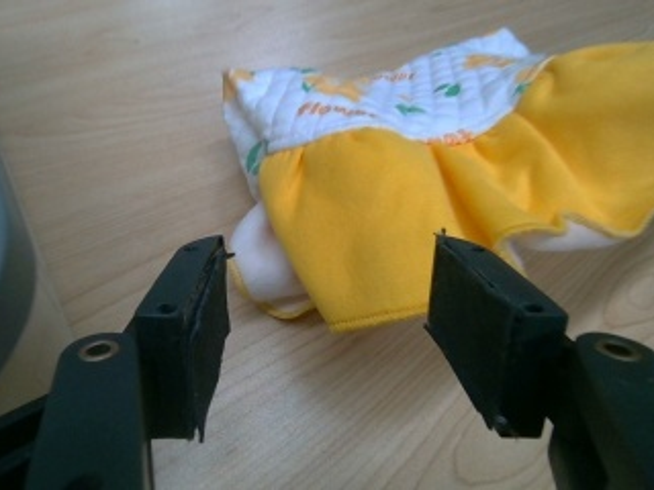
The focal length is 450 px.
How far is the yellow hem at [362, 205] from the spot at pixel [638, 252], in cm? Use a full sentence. The distance separating the yellow hem at [362, 205] and the spot at pixel [638, 252] is roughly 16.1 cm.
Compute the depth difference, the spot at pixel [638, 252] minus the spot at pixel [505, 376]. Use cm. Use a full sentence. From the camera, the spot at pixel [638, 252] is more distant than the spot at pixel [505, 376] by 15.4 cm.
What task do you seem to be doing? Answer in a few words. Possibly reaching to grasp some cloth.
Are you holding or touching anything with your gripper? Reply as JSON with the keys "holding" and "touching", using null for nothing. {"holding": null, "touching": null}
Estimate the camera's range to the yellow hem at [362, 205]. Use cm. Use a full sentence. Along the camera's viewing axis, the yellow hem at [362, 205] is 14.8 cm out.
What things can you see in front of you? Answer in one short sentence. I can see a yellow and white piece of fabric with a printed pattern, a light wood-grain surface, part of a greyish object at the left edge, and my two dark gripper jaws.
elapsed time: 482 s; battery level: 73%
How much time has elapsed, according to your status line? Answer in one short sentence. The elapsed time is 482 seconds.
